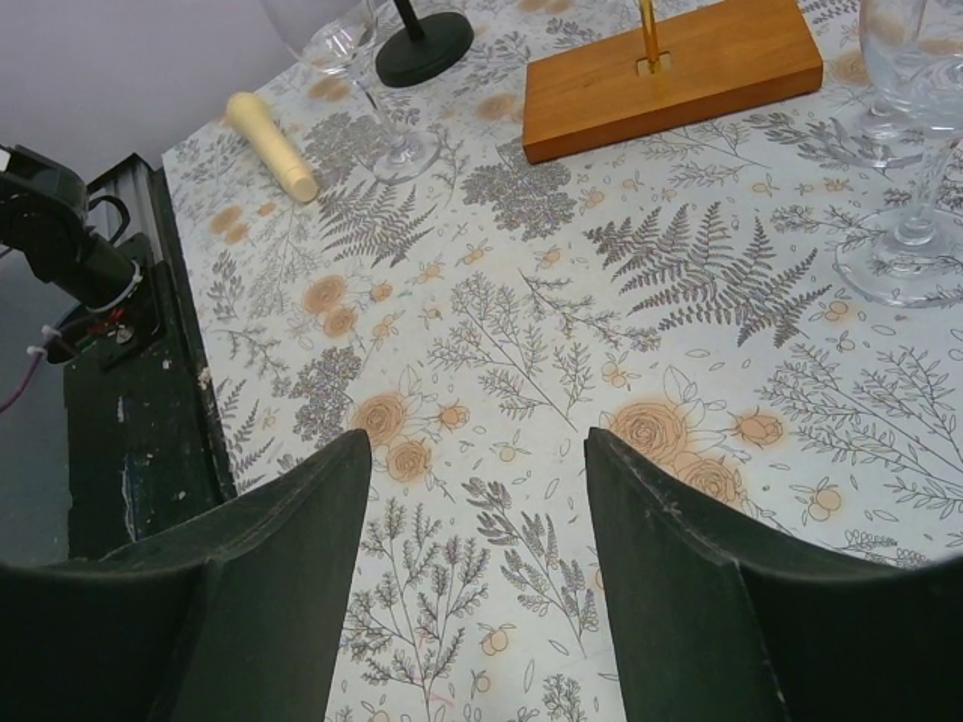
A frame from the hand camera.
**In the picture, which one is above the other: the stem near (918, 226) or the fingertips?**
the stem near (918, 226)

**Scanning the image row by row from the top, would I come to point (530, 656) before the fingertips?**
no

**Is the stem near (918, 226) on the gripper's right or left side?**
right

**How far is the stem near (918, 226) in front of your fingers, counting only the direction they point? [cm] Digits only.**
16.9

